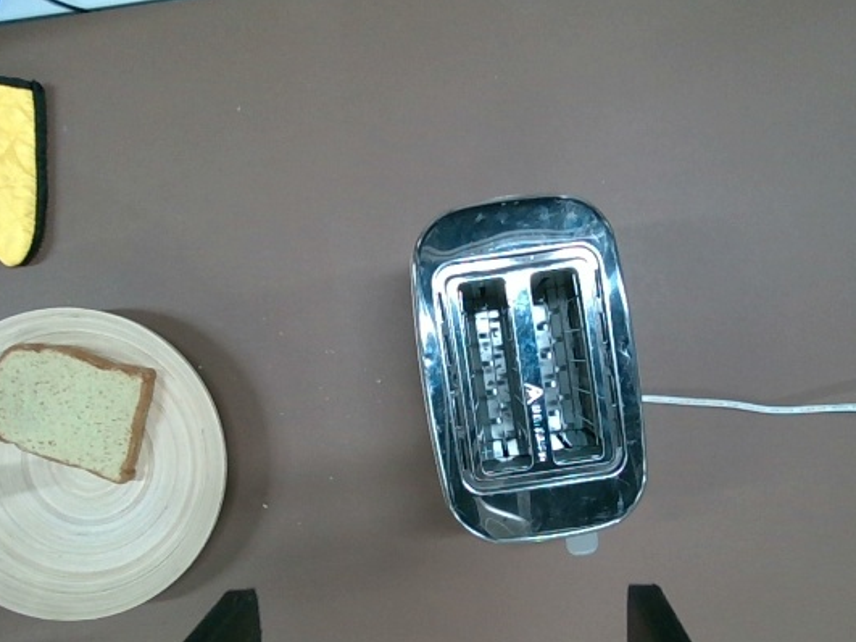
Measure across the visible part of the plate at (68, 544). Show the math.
Actual span ≈ 30.0 cm
Edge pixels: (96, 312), (96, 616)
Span in pixels = 616 - 312 = 304 px
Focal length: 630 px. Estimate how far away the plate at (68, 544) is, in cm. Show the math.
Depth = focal length × actual span / span in pixels = 630 × 30.0 / 304 = 62.2 cm
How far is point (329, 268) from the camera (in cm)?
62.8
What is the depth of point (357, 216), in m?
0.63
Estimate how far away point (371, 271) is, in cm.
62.8
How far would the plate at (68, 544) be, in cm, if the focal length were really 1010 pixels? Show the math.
Depth = focal length × actual span / span in pixels = 1010 × 30.0 / 304 = 99.7 cm
